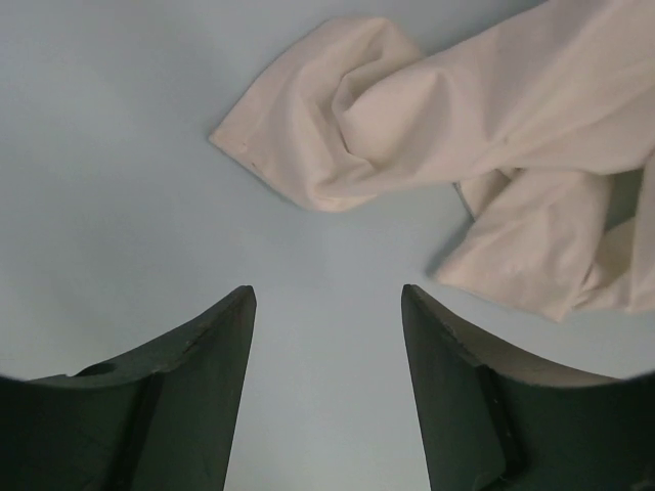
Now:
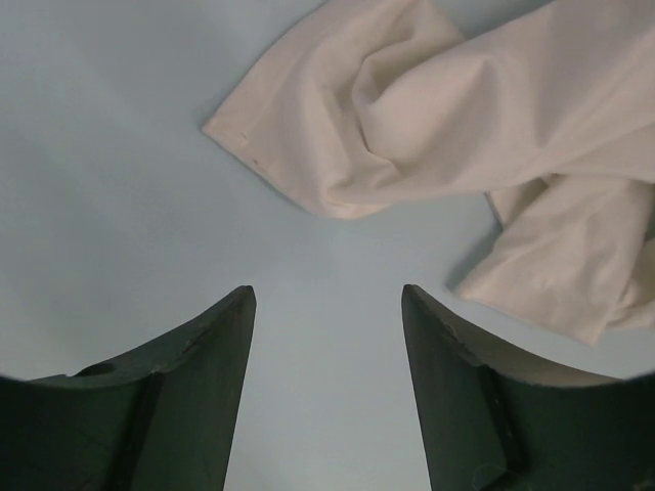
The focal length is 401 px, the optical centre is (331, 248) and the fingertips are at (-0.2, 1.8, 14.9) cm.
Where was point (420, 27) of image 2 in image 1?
[387, 49]
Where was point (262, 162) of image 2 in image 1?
[259, 165]
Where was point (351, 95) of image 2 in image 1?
[331, 106]
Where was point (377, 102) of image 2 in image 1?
[350, 110]
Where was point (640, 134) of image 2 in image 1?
[582, 130]
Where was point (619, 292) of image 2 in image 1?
[583, 274]
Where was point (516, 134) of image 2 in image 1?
[469, 132]
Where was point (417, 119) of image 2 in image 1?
[385, 123]
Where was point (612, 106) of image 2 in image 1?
[551, 107]
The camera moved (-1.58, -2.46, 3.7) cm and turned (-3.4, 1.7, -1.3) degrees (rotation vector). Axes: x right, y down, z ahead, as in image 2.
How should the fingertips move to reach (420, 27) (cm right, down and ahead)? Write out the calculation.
Match in image 1: (387, 49)
Lens distortion: small
With the camera's turn undone = (387, 49) rotated by (3.4, -1.7, 1.3) degrees = (381, 21)
Parallax in x = 381 - 420 = -39 px
Pixels from centre = 381 - 331 = 50 px
Depth = (focal length * move right - pixels from centre * move ahead) / parallax = (401 * (-1.58) - 50 * 3.7) / (-39) = (-633.58 - 185) / (-39) = -818.58 / (-39) = 21.0 cm
Right of the camera = (x - centre x) * depth / focal length = (420 - 331) * 21.0 / 401 = 4.7 cm
Down from the camera = (y - centre y) * depth / focal length = (27 - 248) * 21.0 / 401 = -11.6 cm
From the fingertips = (right, down, depth) - fingertips = (4.7, -11.6, 21.0) - (-0.2, 1.8, 14.9) = (4.9, -13.4, 6.1) cm
Is that point where the fingertips would close? no
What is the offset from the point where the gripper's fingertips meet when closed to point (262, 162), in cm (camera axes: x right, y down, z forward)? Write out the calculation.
Match in image 1: (259, 165)
Lens distortion: small
With the camera's turn undone = (259, 165) rotated by (3.4, -1.7, 1.3) degrees = (248, 137)
Parallax in y = 137 - 162 = -25 px
Pixels from centre = 137 - 248 = -111 px
Depth = (focal length * move down - pixels from centre * move ahead) / parallax = (401 * (-2.46) - (-111) * 3.7) / (-25) = (-986.46 - (-410.7)) / (-25) = -575.76 / (-25) = 23.0 cm
Right of the camera = (x - centre x) * depth / focal length = (262 - 331) * 23.0 / 401 = -4.0 cm
Down from the camera = (y - centre y) * depth / focal length = (162 - 248) * 23.0 / 401 = -4.9 cm
From the fingertips = (right, down, depth) - fingertips = (-4.0, -4.9, 23.0) - (-0.2, 1.8, 14.9) = (-3.8, -6.7, 8.1) cm
Is that point where the fingertips would close? no
